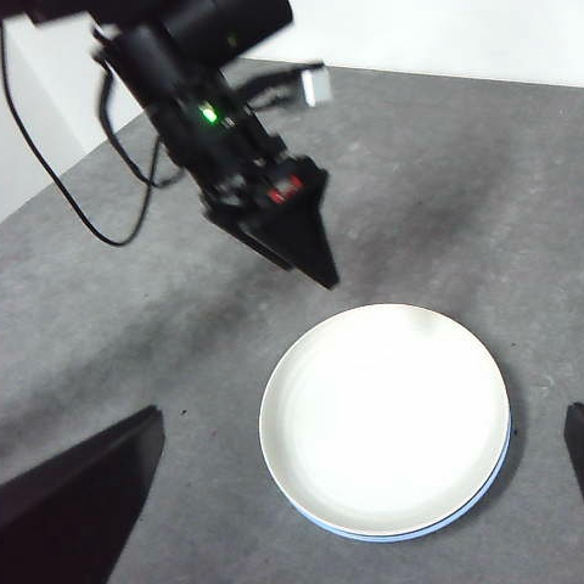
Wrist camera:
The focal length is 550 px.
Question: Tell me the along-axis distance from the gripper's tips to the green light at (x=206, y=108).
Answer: 225 millimeters.

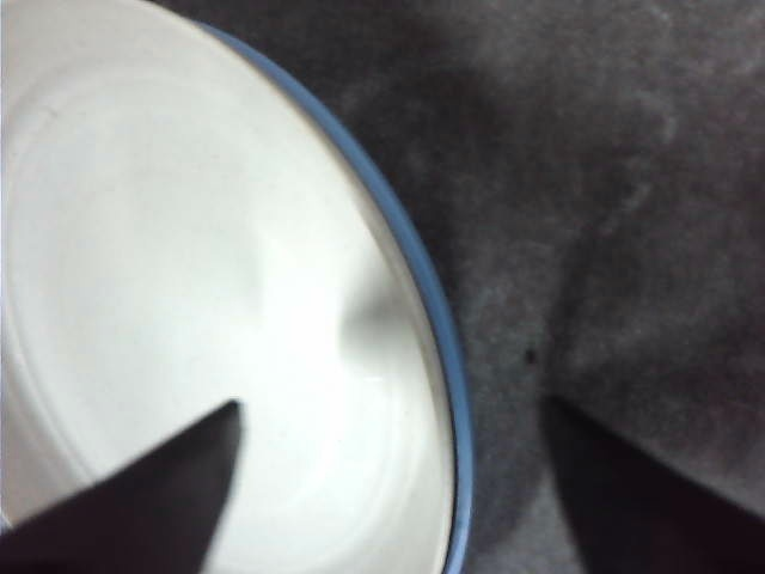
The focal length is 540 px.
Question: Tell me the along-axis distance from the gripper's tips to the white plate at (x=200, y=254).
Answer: 54 millimeters.

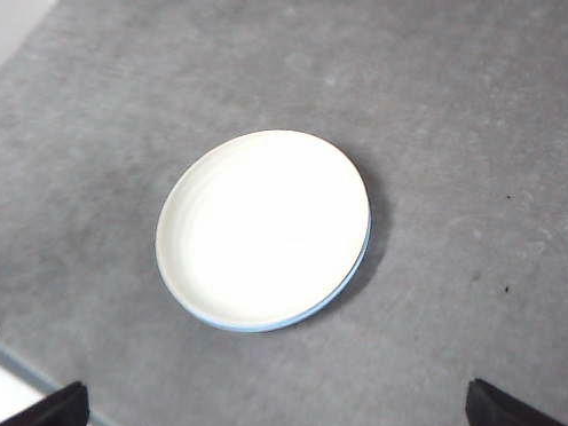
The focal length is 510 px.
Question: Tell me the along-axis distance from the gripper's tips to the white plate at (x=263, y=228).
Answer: 370 millimeters.

